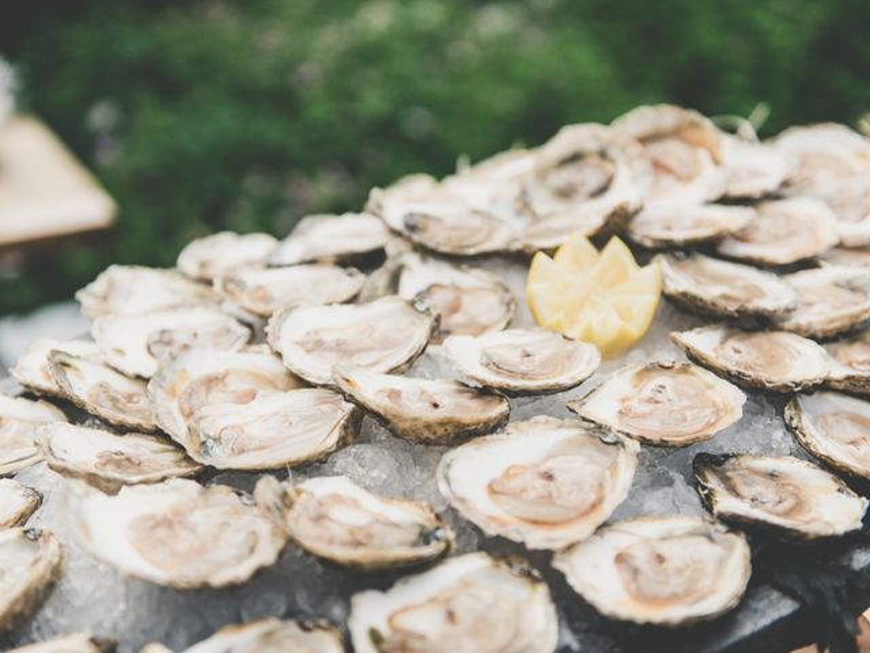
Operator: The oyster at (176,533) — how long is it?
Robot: 8.5 centimeters
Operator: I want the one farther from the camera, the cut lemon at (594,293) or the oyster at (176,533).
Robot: the cut lemon
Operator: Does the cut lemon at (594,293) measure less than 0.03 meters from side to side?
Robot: no
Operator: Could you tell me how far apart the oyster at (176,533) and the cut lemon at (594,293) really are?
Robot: 24.4 centimeters
